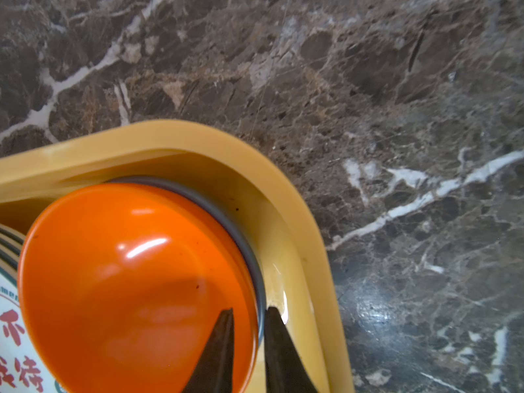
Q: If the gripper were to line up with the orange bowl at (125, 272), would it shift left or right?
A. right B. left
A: B.
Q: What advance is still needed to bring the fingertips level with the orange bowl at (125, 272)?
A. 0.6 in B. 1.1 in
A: B.
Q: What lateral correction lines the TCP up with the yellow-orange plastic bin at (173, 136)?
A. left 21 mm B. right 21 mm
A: A.
